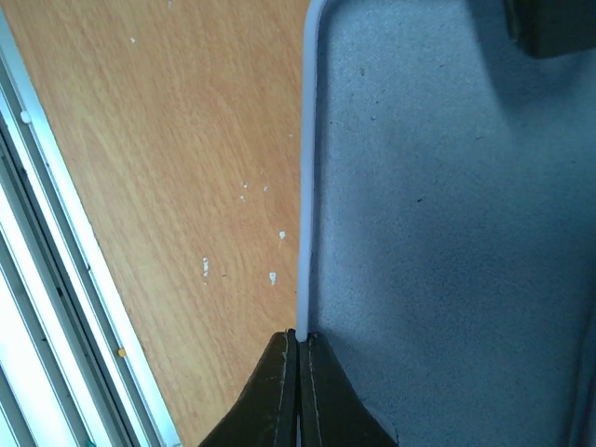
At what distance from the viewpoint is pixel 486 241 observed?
0.295 feet

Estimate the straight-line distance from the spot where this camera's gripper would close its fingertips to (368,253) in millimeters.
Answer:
32

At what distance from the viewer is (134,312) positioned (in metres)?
0.236

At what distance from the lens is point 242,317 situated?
249 millimetres

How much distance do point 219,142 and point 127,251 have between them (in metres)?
0.093

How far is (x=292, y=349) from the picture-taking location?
8.2cm

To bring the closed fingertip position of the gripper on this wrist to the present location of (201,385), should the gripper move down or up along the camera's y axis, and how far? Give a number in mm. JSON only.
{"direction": "down", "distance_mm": 77}

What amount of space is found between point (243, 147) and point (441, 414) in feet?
0.644

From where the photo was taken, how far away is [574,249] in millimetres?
91

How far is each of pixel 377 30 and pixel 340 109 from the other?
1.9cm

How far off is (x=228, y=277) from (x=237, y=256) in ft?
0.051

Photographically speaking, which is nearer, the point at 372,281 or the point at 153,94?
the point at 372,281

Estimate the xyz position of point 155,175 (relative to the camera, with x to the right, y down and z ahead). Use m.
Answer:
(-0.091, -0.029, 0.237)

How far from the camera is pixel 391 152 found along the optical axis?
8.6cm

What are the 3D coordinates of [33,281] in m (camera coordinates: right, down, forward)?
(-0.163, 0.038, 0.226)

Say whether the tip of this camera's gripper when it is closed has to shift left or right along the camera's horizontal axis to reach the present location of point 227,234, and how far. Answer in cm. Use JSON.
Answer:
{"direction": "left", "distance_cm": 4.6}

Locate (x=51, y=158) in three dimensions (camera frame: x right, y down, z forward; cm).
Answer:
(-15.2, -3.9, 22.7)

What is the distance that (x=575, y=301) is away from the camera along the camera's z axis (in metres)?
0.093

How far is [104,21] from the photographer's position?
0.754 ft

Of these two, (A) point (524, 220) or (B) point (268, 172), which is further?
(B) point (268, 172)

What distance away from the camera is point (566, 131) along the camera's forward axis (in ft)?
0.285

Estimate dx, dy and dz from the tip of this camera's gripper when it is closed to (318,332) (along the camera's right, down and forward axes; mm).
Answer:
(5, -7, -7)

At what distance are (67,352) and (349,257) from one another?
0.735 feet

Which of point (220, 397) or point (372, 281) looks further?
point (220, 397)

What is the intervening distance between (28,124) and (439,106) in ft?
0.801
